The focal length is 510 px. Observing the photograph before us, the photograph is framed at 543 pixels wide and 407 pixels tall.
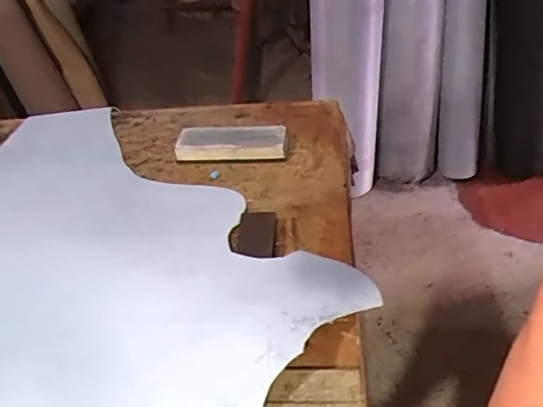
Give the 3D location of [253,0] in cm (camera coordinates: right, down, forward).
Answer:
(-6.6, -73.7, 185.5)

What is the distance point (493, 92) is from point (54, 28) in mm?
1839

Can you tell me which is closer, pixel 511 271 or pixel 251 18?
pixel 511 271

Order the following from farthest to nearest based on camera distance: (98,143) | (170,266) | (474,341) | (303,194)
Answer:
(474,341), (98,143), (303,194), (170,266)

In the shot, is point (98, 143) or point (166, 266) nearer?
point (166, 266)

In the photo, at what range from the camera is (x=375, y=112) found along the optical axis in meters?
1.825

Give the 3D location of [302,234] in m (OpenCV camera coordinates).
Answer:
(0.042, 0.042, 0.696)

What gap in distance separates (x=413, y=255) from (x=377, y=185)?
0.343 m

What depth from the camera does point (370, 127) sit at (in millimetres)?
1858

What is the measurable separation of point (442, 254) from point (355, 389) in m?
1.315

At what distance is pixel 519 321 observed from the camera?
1505 mm

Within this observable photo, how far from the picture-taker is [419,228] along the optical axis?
1.818m

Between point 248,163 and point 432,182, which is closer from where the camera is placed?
point 248,163

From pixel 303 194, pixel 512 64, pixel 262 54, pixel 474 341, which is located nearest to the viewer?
pixel 303 194

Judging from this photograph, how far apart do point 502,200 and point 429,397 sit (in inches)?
32.30

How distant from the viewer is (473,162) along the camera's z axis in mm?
1957

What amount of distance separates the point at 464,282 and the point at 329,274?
116.8 centimetres

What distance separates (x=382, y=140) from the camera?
1897mm

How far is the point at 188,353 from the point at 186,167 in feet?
1.256

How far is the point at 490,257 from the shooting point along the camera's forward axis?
1.685 meters

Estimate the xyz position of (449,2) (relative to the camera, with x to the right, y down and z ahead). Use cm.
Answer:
(59.6, -67.0, 170.3)

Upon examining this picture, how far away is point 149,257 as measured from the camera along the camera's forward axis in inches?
26.39

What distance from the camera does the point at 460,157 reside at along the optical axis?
6.459 ft
